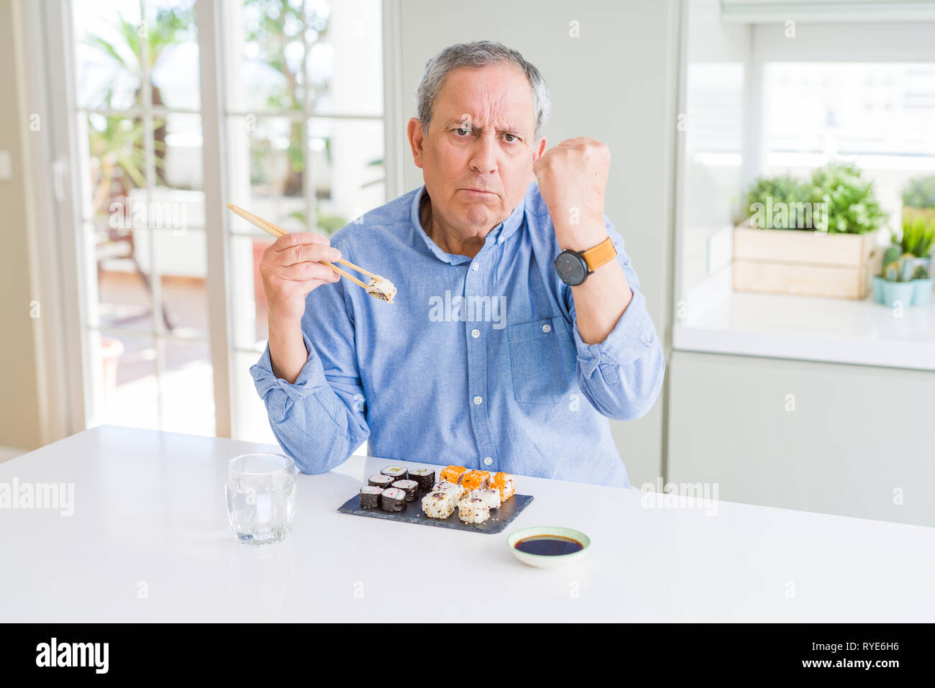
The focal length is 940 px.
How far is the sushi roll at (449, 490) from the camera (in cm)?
135.4
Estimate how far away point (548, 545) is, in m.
1.205
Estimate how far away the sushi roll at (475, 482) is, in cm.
138.4
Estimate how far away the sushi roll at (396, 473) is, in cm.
143.7
